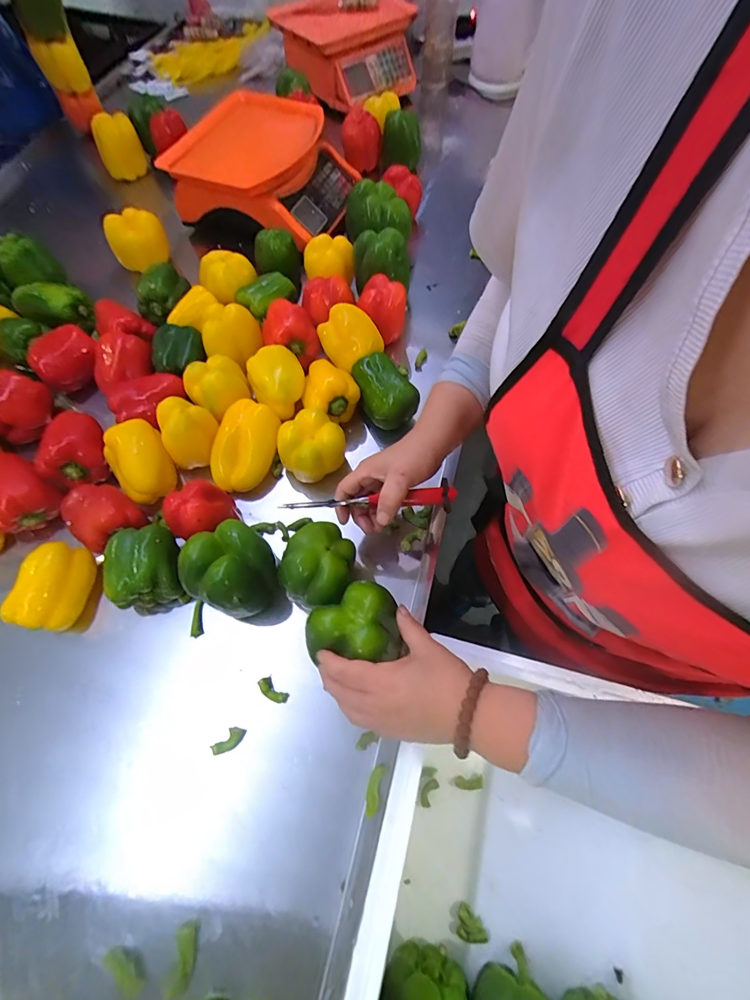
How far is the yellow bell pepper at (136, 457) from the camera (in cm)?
51.6
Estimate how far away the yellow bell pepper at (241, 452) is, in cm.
54.4
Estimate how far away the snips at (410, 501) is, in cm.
42.0
